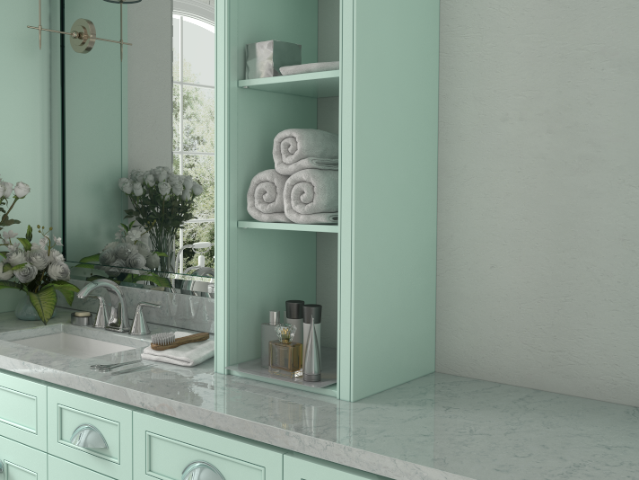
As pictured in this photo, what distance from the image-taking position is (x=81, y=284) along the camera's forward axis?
3434 mm

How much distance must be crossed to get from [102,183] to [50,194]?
360 millimetres

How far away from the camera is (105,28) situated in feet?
10.7

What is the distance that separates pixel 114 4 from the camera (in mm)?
3229

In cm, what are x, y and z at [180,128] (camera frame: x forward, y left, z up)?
(303, 54, 43)

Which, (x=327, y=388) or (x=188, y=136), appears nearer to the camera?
(x=327, y=388)

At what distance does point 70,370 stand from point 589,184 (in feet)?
5.15

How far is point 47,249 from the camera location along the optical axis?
3.54 metres

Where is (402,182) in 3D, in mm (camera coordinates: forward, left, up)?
(2234, -231, 160)

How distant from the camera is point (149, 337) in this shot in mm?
2887

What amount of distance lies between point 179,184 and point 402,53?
46.8 inches

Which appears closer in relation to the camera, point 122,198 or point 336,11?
point 336,11

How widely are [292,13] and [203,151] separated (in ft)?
2.27

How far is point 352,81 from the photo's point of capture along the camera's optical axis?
6.66 feet

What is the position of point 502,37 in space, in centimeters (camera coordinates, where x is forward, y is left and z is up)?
(225, -51, 57)

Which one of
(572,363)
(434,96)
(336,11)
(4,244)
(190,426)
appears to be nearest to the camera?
(190,426)

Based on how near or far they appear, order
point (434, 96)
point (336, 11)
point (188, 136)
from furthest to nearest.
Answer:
1. point (188, 136)
2. point (336, 11)
3. point (434, 96)

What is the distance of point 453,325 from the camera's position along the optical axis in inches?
94.2

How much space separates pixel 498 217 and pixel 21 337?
1.86 meters

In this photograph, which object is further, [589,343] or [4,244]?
[4,244]

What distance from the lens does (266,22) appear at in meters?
2.42

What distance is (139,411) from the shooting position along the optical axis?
2180 mm

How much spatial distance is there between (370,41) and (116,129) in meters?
1.54
